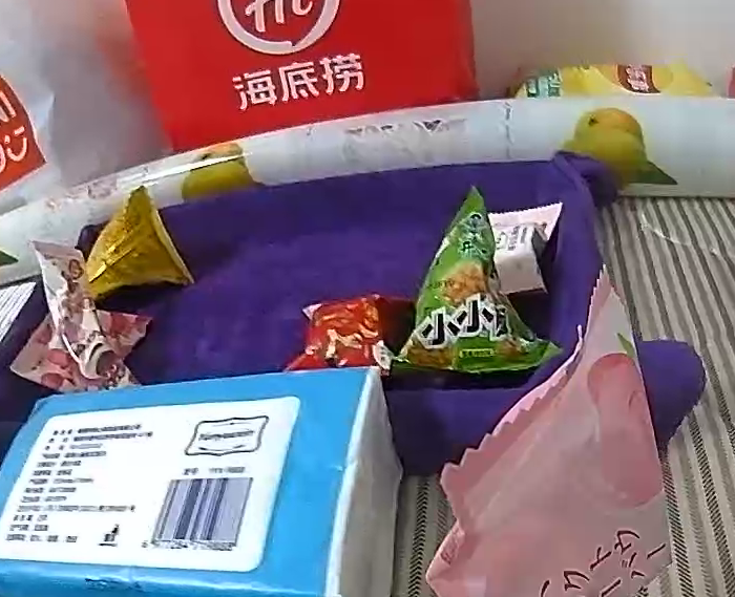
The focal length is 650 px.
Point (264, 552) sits sixteen centimetres from the camera.
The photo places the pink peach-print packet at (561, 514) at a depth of eight centimetres.
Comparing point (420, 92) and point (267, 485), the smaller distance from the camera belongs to point (267, 485).
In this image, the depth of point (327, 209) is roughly forty-one centimetres.
